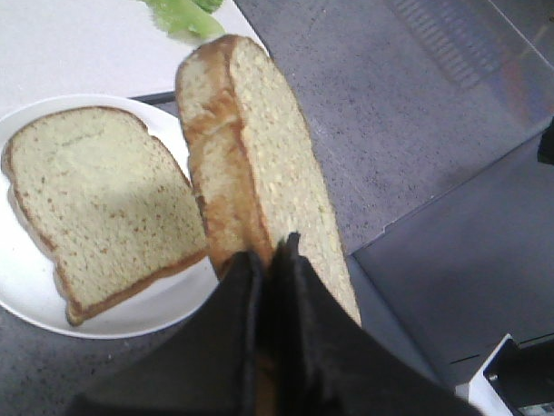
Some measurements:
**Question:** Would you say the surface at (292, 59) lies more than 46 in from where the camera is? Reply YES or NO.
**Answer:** NO.

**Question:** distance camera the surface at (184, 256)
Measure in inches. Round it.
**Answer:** 12

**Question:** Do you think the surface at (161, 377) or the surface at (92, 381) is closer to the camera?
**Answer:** surface at (161, 377)

